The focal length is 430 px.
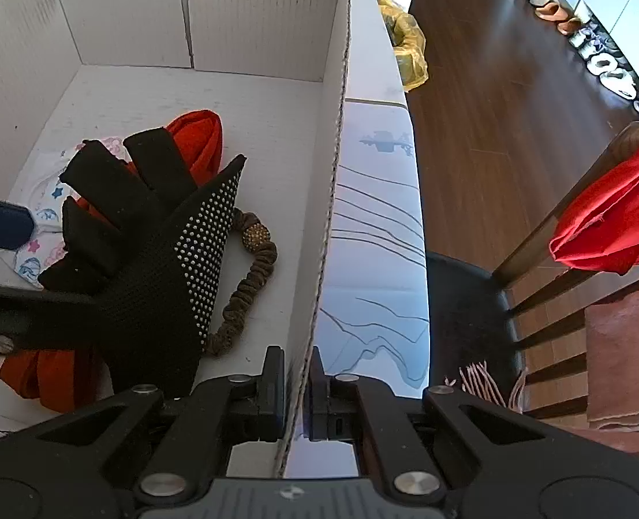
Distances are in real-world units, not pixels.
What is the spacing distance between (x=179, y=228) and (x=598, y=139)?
1.765 meters

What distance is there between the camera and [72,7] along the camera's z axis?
23.7 cm

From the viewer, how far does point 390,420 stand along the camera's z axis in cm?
7.5

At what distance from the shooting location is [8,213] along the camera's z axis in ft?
0.470

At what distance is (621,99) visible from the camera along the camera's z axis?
1601 mm

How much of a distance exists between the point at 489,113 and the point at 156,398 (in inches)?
60.55

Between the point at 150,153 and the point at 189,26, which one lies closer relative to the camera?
the point at 150,153

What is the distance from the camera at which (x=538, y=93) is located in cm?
148.9

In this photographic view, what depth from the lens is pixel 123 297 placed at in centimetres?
16.2

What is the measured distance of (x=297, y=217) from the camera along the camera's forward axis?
253mm

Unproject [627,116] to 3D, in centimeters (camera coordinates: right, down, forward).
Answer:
(142.7, -64.0, 153.9)

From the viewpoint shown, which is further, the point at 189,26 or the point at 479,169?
the point at 479,169

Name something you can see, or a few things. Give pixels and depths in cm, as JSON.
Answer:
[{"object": "brown scrunchie", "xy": [254, 275], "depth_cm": 22.8}, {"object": "red scarf", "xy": [196, 139], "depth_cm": 23.4}, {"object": "white cardboard box", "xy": [202, 24], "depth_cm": 25.9}, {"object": "black studded glove", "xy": [157, 267], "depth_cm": 17.4}]

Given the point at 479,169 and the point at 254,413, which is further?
the point at 479,169

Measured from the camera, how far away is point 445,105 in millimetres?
1360

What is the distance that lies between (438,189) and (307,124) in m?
0.972

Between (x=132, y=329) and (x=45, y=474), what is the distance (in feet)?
0.395

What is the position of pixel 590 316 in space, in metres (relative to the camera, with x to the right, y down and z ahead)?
(0.301, 0.063, 0.410)
